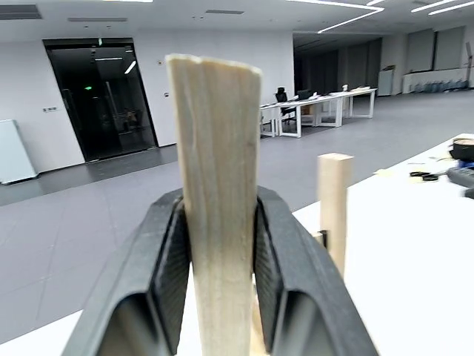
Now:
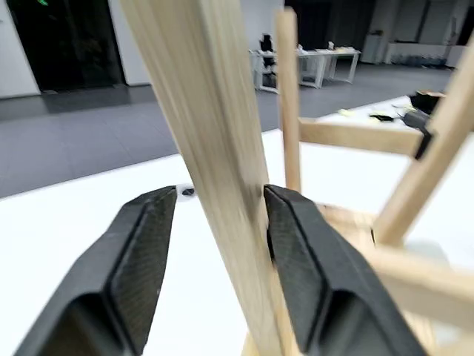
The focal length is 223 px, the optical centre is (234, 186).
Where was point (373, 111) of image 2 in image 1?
[412, 167]
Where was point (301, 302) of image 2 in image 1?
on the gripper
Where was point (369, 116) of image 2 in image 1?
[410, 174]
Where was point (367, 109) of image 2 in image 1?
[405, 164]
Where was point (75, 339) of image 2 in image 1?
on the gripper
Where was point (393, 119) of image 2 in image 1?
[437, 177]
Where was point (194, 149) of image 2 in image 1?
moved
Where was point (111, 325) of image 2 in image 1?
on the gripper
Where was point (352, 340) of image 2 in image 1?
on the gripper
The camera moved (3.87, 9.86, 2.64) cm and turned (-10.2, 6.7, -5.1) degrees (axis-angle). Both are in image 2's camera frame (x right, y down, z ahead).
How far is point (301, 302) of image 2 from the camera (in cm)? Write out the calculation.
Same point in image 1: it moves with the camera, so can't triangulate
Depth by eye ≈ 6.0 cm
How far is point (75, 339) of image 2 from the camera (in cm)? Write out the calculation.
Same point in image 1: it moves with the camera, so can't triangulate
Depth by eye ≈ 4.7 cm
